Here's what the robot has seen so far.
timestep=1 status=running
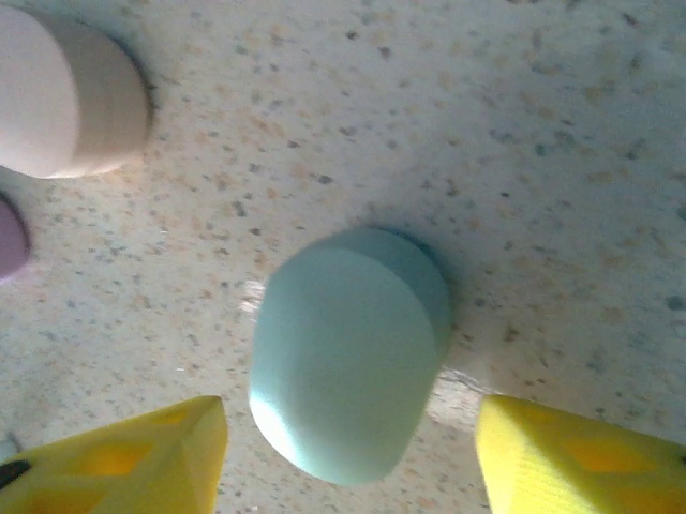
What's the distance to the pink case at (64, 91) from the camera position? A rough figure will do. The camera is 10 cm from the pink case at (64, 91).
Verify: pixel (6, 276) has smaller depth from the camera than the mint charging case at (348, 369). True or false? False.
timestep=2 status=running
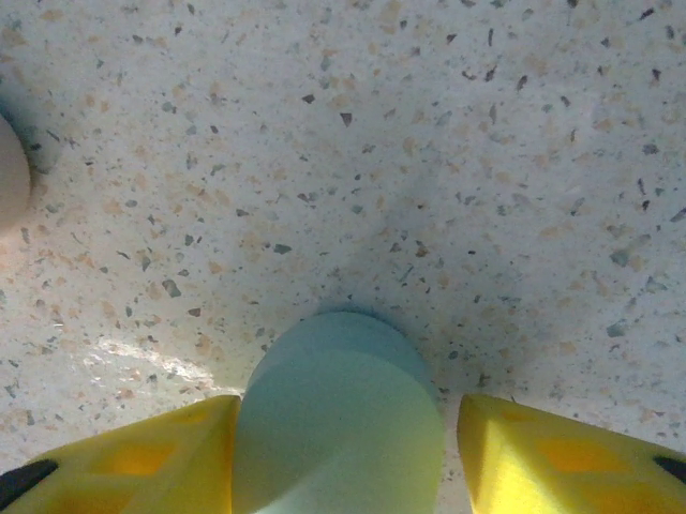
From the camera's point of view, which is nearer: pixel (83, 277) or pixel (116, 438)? That would be pixel (116, 438).
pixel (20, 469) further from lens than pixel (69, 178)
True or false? False.
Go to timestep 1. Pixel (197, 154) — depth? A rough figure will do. That's 12 cm.
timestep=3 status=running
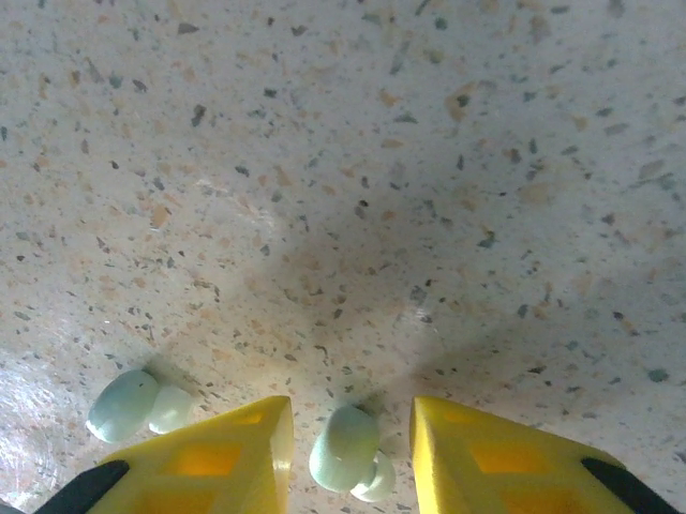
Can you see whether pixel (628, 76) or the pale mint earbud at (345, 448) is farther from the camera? The pale mint earbud at (345, 448) is the farther one.
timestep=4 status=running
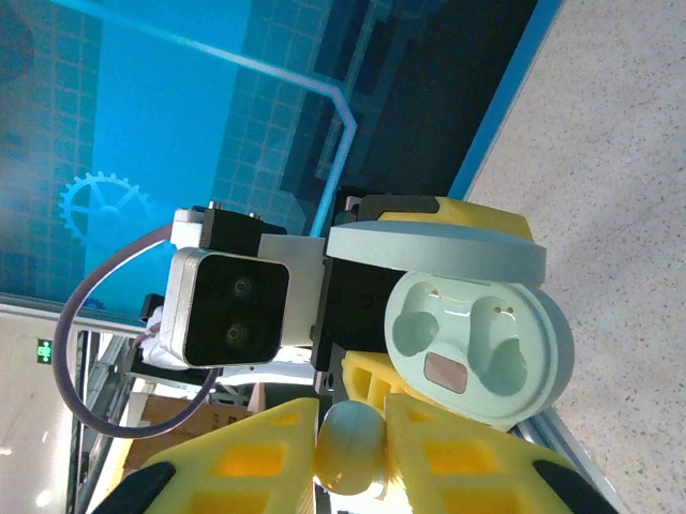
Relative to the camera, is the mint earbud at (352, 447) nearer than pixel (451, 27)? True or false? True.
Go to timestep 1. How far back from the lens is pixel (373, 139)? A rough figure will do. Pixel (373, 139) sits about 9 cm away.
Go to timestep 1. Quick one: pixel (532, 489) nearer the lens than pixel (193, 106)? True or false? True.
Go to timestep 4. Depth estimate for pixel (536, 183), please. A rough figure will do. 55 cm, roughly.
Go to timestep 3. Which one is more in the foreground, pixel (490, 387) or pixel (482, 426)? Pixel (482, 426) sits closer.
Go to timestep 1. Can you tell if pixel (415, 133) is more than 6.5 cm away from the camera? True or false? True.
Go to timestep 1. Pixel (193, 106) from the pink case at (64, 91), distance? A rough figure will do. I'd say 3 cm.
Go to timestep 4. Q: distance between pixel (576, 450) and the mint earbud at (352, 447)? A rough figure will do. I get 42 cm.
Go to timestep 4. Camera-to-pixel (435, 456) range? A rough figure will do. The camera is 7 cm from pixel (435, 456).
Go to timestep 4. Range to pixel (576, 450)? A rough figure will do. I'd say 41 cm.
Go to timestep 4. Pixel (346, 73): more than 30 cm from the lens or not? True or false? True.
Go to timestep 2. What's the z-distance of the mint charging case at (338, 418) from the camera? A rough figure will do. Maybe 7 cm.
